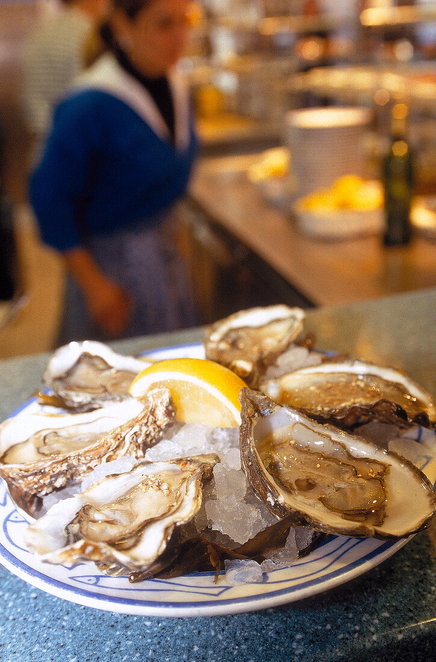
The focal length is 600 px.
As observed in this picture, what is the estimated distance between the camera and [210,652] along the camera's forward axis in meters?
0.49

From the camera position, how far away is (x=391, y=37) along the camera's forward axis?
131 inches

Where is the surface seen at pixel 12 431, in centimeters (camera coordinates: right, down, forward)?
(-21, 10, 60)

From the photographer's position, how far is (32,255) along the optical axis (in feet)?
15.5

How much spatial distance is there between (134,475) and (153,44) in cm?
168

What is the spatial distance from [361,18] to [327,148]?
0.49m

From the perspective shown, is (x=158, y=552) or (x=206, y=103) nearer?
(x=158, y=552)

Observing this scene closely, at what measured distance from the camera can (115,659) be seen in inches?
19.2

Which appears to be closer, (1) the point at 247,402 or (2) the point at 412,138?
(1) the point at 247,402

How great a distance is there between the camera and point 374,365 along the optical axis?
65 centimetres

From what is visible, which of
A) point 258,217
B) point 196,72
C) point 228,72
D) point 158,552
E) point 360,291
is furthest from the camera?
point 196,72

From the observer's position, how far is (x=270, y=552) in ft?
1.58

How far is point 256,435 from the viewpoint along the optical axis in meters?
0.53

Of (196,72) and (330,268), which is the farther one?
(196,72)

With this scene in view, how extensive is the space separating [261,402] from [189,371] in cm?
10

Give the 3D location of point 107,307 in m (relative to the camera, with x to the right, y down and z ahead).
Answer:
(-0.38, -0.08, 2.03)

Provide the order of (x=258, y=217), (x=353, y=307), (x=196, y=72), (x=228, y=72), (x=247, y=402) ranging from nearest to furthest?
(x=247, y=402) < (x=353, y=307) < (x=258, y=217) < (x=228, y=72) < (x=196, y=72)

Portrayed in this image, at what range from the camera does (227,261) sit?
2250 mm

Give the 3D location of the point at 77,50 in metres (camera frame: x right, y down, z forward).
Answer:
(-0.91, -1.83, 3.89)

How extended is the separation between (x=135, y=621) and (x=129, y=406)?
0.63 ft

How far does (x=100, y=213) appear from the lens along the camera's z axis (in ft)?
6.47

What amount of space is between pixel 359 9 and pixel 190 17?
1073mm

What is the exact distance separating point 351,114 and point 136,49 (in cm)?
76
